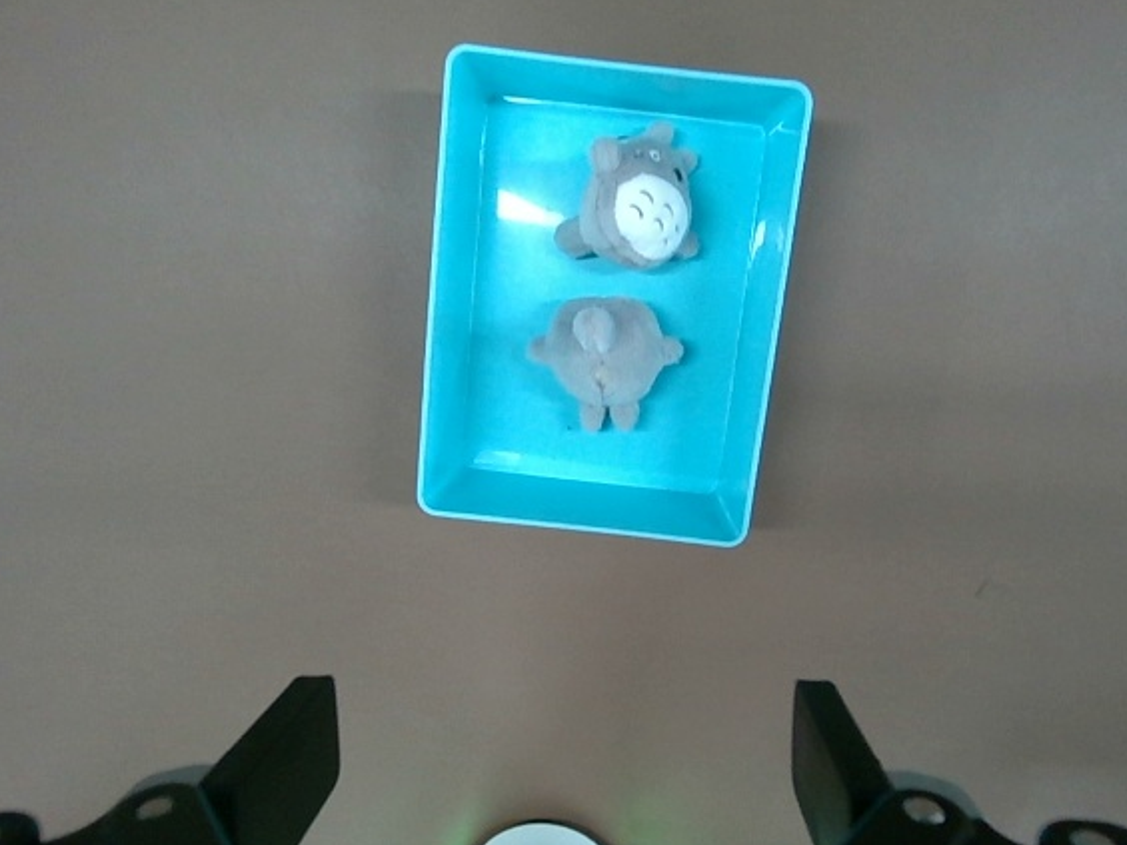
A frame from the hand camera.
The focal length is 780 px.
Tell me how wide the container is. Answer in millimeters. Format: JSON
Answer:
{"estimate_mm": 247}
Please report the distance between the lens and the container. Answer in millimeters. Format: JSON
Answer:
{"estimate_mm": 547}
